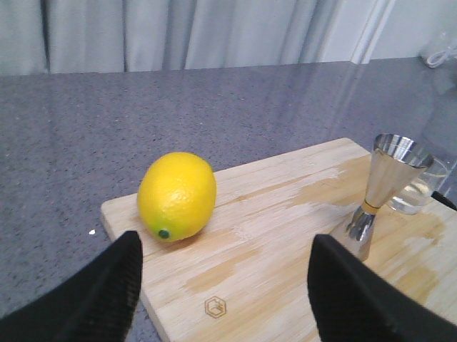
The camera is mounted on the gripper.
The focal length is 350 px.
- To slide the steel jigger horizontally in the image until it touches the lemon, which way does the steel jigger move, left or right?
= left
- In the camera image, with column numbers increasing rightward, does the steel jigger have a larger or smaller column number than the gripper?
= larger
